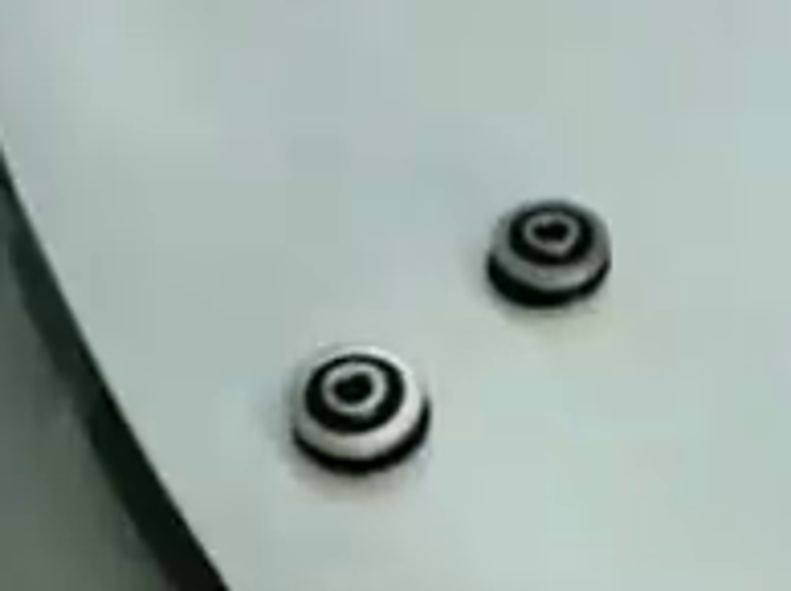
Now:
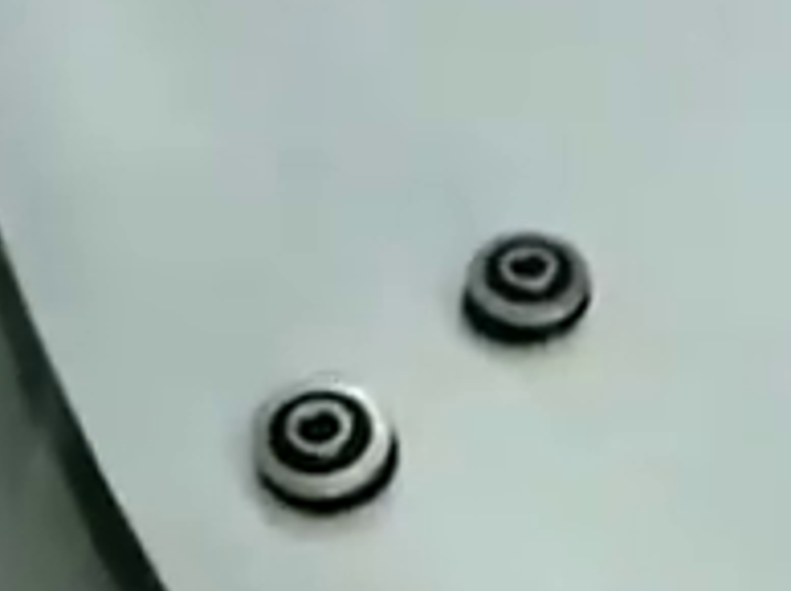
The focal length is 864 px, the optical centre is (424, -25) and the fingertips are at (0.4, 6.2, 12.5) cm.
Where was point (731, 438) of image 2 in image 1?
[748, 401]
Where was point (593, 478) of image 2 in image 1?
[616, 438]
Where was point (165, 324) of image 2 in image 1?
[192, 297]
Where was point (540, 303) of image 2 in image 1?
[562, 266]
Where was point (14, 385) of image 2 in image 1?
[41, 362]
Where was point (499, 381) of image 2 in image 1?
[522, 344]
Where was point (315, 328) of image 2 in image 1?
[335, 306]
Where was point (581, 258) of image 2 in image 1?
[601, 224]
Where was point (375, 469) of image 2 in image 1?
[407, 429]
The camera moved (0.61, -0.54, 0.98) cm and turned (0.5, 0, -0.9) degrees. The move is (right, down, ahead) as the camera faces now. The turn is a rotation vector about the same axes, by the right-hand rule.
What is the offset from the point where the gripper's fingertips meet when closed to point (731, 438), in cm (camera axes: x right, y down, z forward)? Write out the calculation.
Same point in image 1: (748, 401)
Lens distortion: too large to triangulate
Depth by eye ≈ 23.3 cm
Right of the camera ≈ 9.7 cm
Down from the camera ≈ 14.6 cm
Offset = (right, down, depth) − fingertips = (9.7, 14.6, 23.3) − (0.4, 6.2, 12.5) = (9.3, 8.4, 10.8) cm
Between the fingers? no
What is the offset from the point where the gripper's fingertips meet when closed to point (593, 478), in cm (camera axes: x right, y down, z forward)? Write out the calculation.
Same point in image 1: (616, 438)
Lens distortion: too large to triangulate
Depth by eye ≈ 22.4 cm
Right of the camera ≈ 5.0 cm
Down from the camera ≈ 15.1 cm
Offset = (right, down, depth) − fingertips = (5.0, 15.1, 22.4) − (0.4, 6.2, 12.5) = (4.6, 8.9, 9.9) cm
Between the fingers? no
